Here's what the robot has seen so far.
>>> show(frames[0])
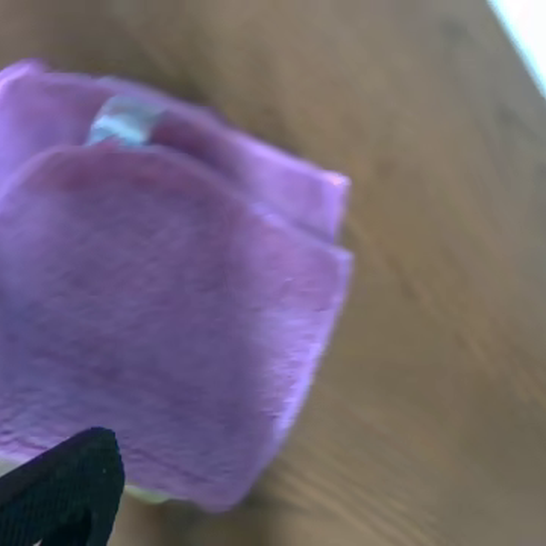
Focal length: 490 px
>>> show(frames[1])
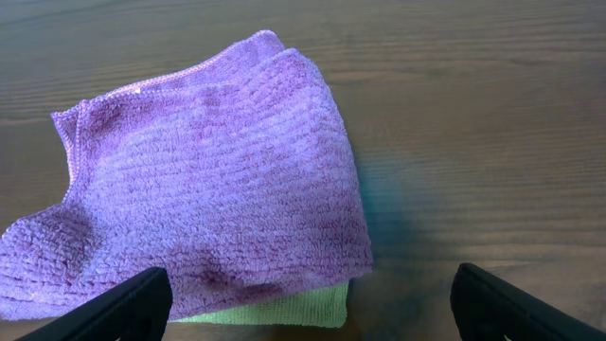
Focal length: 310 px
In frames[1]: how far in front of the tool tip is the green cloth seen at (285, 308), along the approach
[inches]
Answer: Approx. 1.5 in.
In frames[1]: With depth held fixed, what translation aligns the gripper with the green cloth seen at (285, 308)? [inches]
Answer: The offset is 0.4 in left and 2.3 in down.
